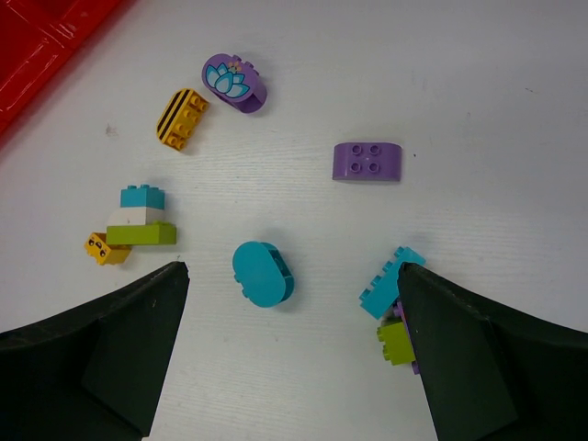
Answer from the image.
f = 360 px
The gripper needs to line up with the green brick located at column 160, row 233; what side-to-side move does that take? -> Left 5.2 inches
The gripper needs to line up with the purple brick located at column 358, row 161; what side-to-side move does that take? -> Right 2.3 inches
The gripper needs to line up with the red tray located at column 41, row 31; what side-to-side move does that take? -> Left 10.9 inches
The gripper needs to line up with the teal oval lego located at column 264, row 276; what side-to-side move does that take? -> Left 1.0 inches
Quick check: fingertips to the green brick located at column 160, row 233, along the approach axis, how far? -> Roughly 5.6 inches
